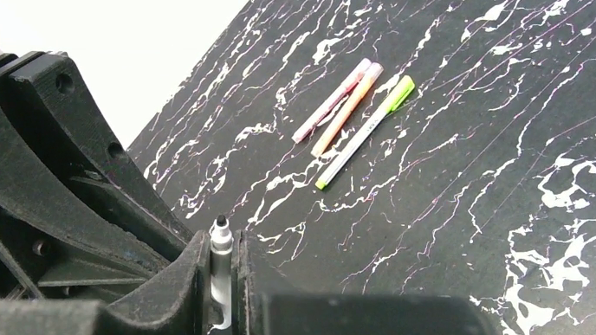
[request] Is the pink pen at (353, 78) on the left or right of the gripper as seen in the photo?
[reply] right
[request] By how much, and which way, is the green cap at (404, 86) off to the side of the gripper?
[reply] 6.6 inches right
